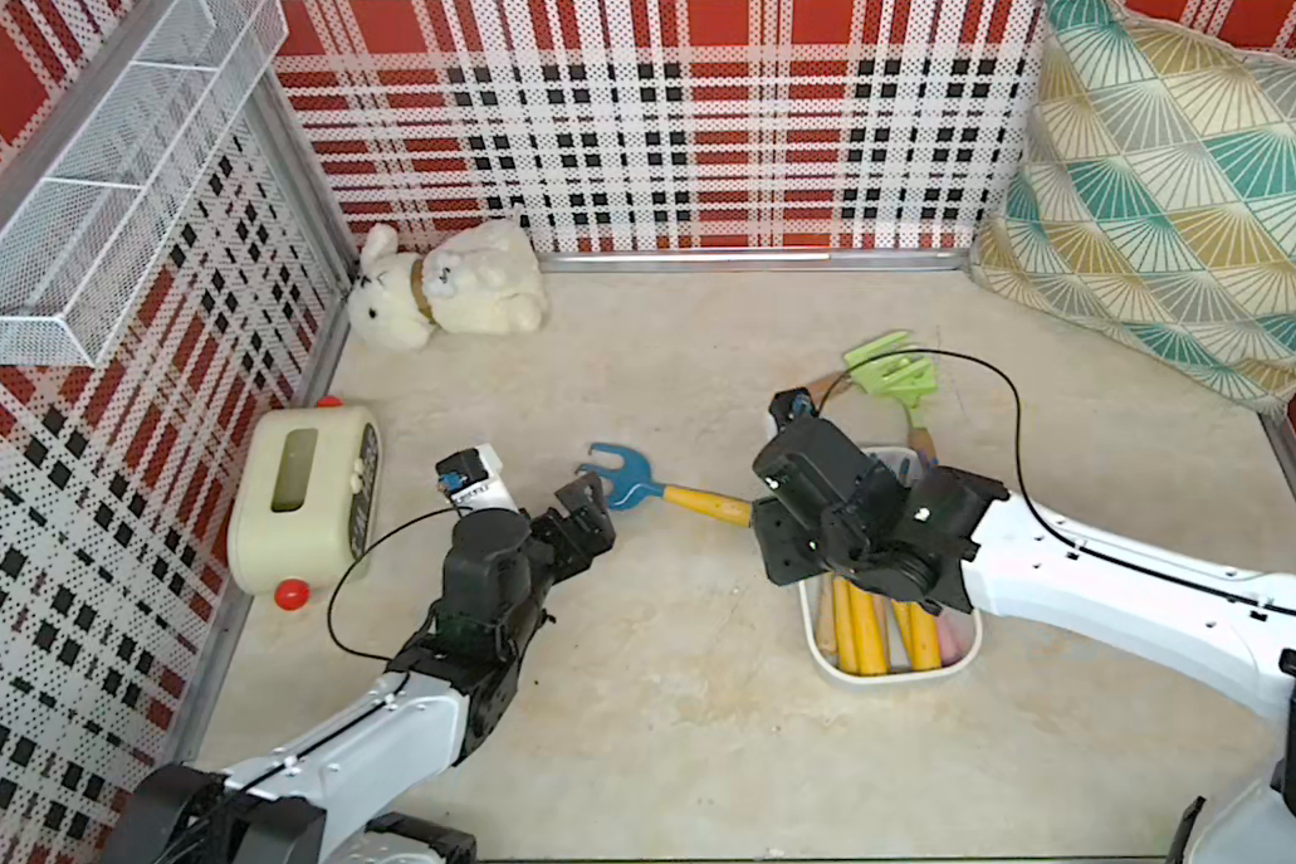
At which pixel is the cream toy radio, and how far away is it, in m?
(303, 512), 0.889 m
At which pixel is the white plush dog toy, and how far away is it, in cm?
(488, 277), 106.7 cm
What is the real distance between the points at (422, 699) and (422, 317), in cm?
60.1
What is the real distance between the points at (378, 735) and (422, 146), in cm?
79.8
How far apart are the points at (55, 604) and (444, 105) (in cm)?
64.4
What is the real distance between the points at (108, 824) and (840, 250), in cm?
101.1
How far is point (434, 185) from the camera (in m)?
1.206
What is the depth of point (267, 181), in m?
1.106
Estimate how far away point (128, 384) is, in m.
0.852
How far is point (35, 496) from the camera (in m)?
0.735
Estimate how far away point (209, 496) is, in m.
0.977
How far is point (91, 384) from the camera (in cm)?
80.3
